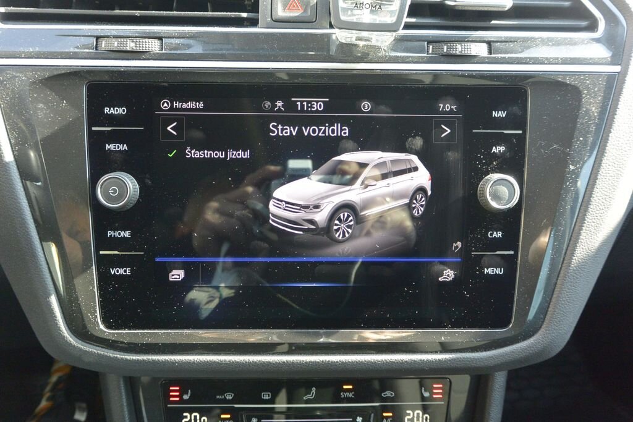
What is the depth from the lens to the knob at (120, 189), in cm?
25.7
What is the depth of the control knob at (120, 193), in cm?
25.7
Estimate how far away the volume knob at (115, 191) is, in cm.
25.7
